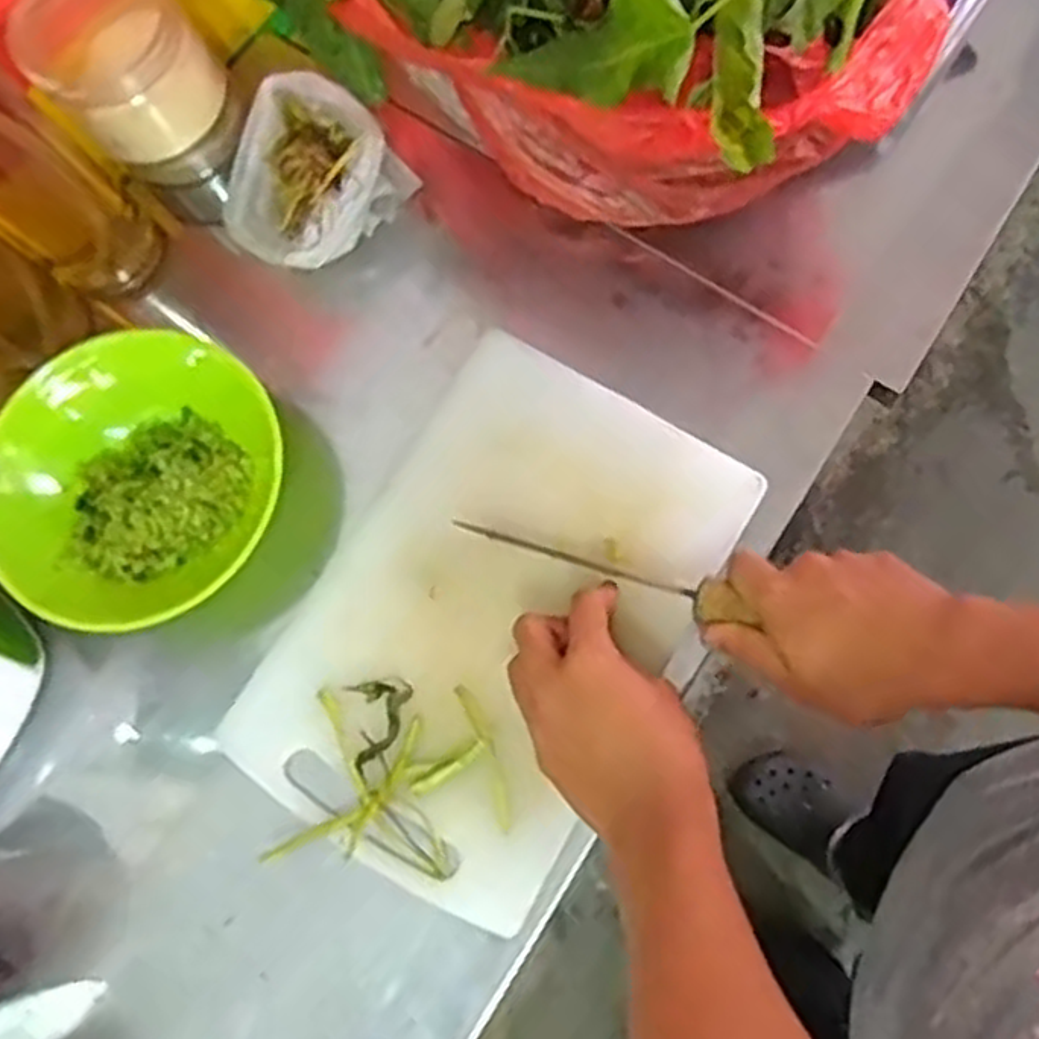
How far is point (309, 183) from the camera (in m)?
0.606
